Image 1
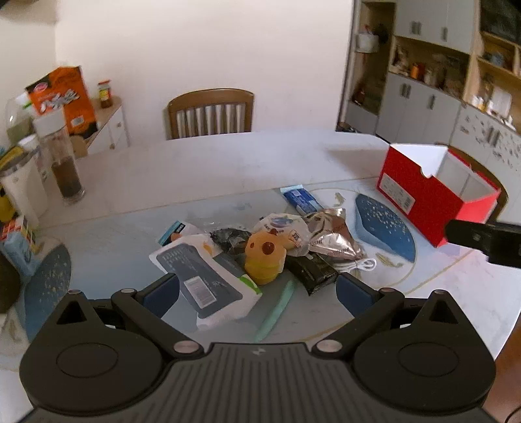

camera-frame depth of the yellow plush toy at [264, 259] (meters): 0.272
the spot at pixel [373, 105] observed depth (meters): 2.509
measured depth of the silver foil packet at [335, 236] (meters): 0.334
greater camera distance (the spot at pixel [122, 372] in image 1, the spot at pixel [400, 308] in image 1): spot at pixel [400, 308] in image 1
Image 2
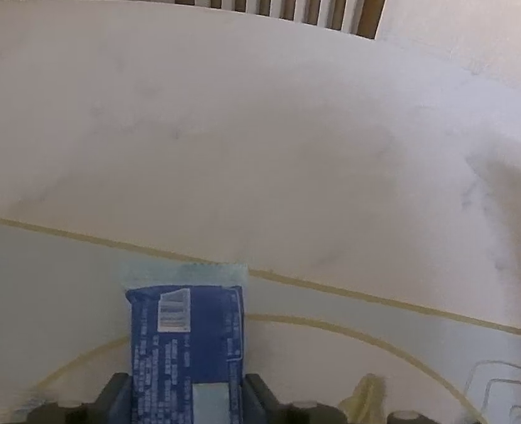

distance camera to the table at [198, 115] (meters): 0.306
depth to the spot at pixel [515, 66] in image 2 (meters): 1.005
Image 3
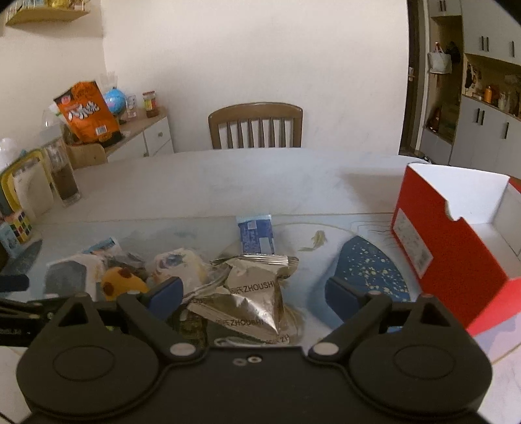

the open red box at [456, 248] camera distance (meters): 0.180
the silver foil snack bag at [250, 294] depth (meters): 0.219
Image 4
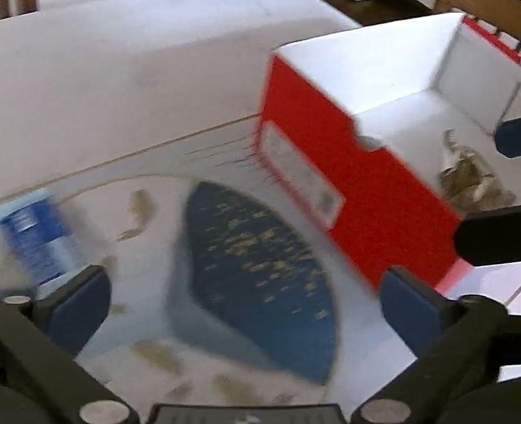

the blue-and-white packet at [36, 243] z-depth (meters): 0.321
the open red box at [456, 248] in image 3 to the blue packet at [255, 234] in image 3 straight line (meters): 0.245
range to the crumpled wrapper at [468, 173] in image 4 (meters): 0.413
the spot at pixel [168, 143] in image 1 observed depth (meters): 0.628
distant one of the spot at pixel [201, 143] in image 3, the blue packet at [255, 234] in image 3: spot at pixel [201, 143] in image 3
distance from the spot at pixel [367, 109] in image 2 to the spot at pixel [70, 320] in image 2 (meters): 0.254
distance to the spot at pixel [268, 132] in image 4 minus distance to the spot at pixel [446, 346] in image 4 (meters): 0.320
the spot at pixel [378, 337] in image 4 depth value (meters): 0.338
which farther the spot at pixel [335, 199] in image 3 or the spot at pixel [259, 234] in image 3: spot at pixel [335, 199] in image 3
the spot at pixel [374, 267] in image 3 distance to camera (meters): 0.279
